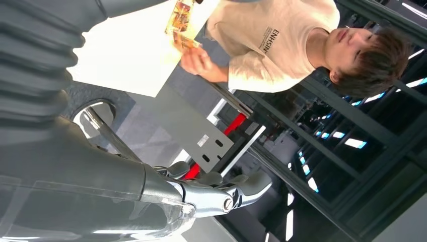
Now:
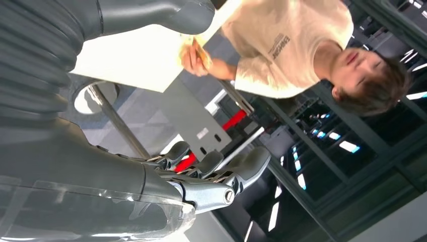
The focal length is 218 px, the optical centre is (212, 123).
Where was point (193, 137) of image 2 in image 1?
[194, 146]
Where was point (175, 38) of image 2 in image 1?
[161, 37]
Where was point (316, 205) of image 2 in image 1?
[332, 207]
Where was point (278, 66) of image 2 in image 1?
[270, 59]
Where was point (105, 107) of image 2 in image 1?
[103, 129]
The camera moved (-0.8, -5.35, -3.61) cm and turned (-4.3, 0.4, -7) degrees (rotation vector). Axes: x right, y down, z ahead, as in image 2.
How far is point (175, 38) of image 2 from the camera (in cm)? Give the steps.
Same point in image 1: (161, 37)
Lens distortion: small
Corrected for the turn = (161, 37) rotated by (4.3, -0.4, 7) degrees = (170, 11)
Disparity in y = 11 - 38 = -27 px
Pixels from centre = 11 - 123 = -112 px
Depth = (focal length · move down - pixels from centre · move ahead) / disparity = (218 · (-5.35) - (-112) · (-3.61)) / (-27) = (-1166.3 - 404.32) / (-27) = -1570.62 / (-27) = 58.2 cm
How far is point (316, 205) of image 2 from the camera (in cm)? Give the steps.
Same point in image 1: (332, 207)
Lens distortion: small
Corrected for the turn = (332, 207) rotated by (4.3, -0.4, 7) degrees = (317, 202)
Disparity in y = 202 - 205 = -3 px, too small to triangulate
Estimated depth ≈ 282.6 cm
